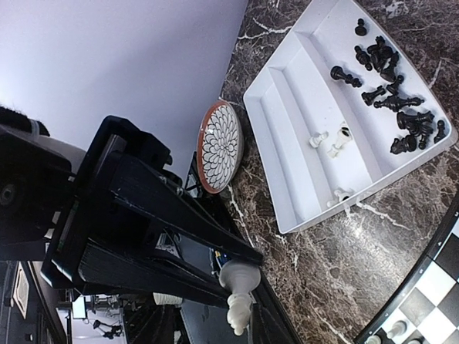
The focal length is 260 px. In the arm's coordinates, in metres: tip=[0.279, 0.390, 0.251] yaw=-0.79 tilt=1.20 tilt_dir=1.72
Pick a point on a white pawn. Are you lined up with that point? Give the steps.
White pawn: at (399, 327)
Spot straight below the gripper: (236, 315)
Offset right in the image ≈ -0.018 m (measured in the arm's xy plane; from this camera angle, the point appears right of the landing spot)
Offset up in the image ≈ -0.078 m
Image right, in the arm's axes = (cos(yaw), sin(yaw)) = (cos(-0.79), sin(-0.79)) = (0.704, -0.710)
Image up, in the arm's axes = (-sin(yaw), cos(yaw)) = (0.710, 0.704)
Move = offset right · image right + offset up · image up = -0.018 · (0.704, -0.710) + (-0.078) · (0.710, 0.704) = (-0.068, -0.042) m
Goal = tip + move = (0.279, 0.390) + (-0.068, -0.042) = (0.211, 0.348) m
Length of the move = √((-0.068)² + (-0.042)²) = 0.080 m
Lined up (within 0.02 m)? 0.080 ≥ 0.02, so no
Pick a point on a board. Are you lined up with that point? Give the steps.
Board: at (427, 301)
Spot straight below the gripper: (236, 315)
Offset right in the image ≈ 0.008 m
Offset up in the image ≈ -0.047 m (measured in the arm's xy plane; from this camera angle, the point appears above the landing spot)
Image right, in the arm's axes = (cos(yaw), sin(yaw)) = (cos(-0.79), sin(-0.79)) = (0.704, -0.710)
Image up, in the arm's axes = (-sin(yaw), cos(yaw)) = (0.710, 0.704)
Move = offset right · image right + offset up · image up = 0.008 · (0.704, -0.710) + (-0.047) · (0.710, 0.704) = (-0.028, -0.039) m
Goal = tip + move = (0.279, 0.390) + (-0.028, -0.039) = (0.251, 0.351) m
Length of the move = √((-0.028)² + (-0.039)²) = 0.048 m
Lined up (within 0.02 m)? 0.048 ≥ 0.02, so no
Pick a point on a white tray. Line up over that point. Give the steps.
White tray: at (293, 100)
Spot straight below the gripper: (236, 315)
Offset right in the image ≈ -0.183 m (measured in the arm's xy plane; from this camera angle, the point appears right of the landing spot)
Offset up in the image ≈ 0.224 m
Image right, in the arm's axes = (cos(yaw), sin(yaw)) = (cos(-0.79), sin(-0.79)) = (0.704, -0.710)
Image up, in the arm's axes = (-sin(yaw), cos(yaw)) = (0.710, 0.704)
Move = offset right · image right + offset up · image up = -0.183 · (0.704, -0.710) + 0.224 · (0.710, 0.704) = (0.030, 0.288) m
Goal = tip + move = (0.279, 0.390) + (0.030, 0.288) = (0.309, 0.678) m
Length of the move = √(0.030² + 0.288²) = 0.290 m
Lined up already (within 0.02 m)? 0.290 ≥ 0.02, so no
